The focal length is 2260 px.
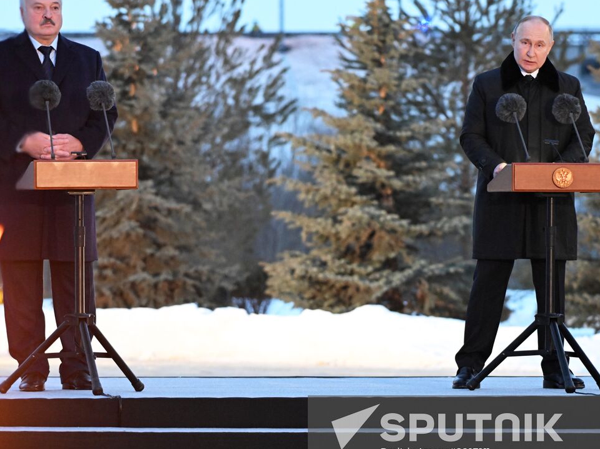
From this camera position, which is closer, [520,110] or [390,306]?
[520,110]

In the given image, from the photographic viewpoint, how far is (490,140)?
1065 centimetres

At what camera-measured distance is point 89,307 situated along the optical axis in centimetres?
1009

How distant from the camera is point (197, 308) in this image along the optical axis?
22207 millimetres

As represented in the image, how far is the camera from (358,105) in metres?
28.7

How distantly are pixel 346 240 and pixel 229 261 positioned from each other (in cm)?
719

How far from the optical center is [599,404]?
9.09 meters

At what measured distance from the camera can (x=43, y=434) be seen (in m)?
8.99

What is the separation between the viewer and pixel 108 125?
992 centimetres

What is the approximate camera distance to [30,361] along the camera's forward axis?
9.56 meters

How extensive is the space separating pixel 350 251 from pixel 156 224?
2996mm

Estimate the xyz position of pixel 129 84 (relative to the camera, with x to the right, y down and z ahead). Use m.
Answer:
(-2.30, -1.89, 30.41)

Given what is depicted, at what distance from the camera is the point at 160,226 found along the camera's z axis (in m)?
30.3

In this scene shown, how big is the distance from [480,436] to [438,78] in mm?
25511

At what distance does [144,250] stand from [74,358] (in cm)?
1976

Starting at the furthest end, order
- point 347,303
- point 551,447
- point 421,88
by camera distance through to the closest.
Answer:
point 421,88, point 347,303, point 551,447

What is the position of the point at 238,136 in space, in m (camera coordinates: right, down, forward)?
(-1.06, -1.51, 38.62)

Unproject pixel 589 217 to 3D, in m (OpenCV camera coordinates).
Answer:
(3.31, -0.08, 25.86)

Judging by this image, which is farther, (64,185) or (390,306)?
(390,306)

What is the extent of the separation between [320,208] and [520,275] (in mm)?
4451

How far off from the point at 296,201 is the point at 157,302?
11032mm

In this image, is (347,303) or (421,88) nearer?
(347,303)

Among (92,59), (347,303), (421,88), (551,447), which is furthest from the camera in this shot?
(421,88)
